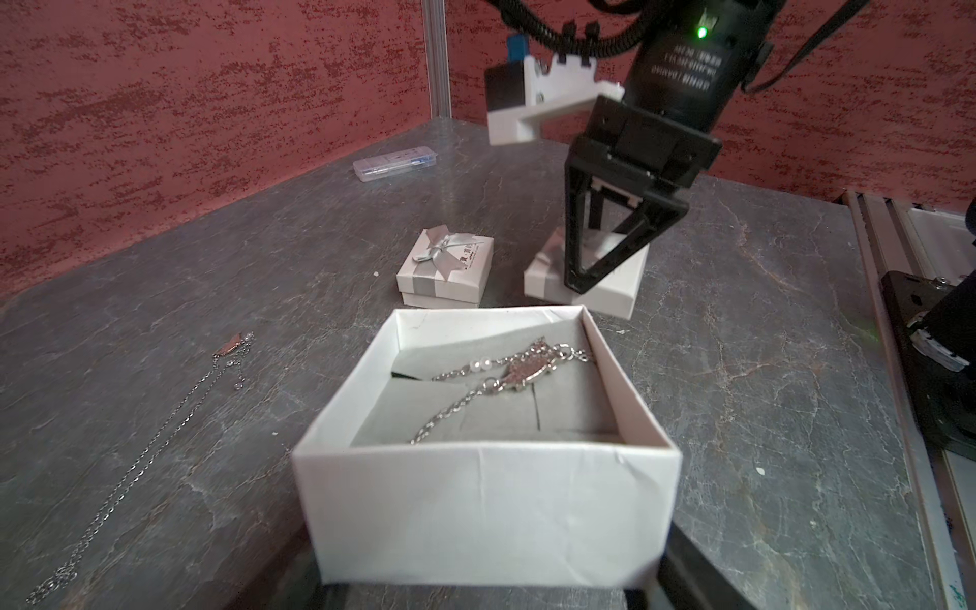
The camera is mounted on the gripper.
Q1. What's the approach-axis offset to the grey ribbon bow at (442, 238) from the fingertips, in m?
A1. 0.26 m

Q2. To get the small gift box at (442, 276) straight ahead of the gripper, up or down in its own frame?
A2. down

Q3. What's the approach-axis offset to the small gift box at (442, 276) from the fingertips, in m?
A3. 0.22 m

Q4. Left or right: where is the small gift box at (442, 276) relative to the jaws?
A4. left

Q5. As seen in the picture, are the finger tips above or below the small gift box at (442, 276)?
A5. below

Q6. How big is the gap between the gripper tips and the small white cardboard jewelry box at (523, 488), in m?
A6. 0.04 m

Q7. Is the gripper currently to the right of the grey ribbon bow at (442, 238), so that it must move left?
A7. yes

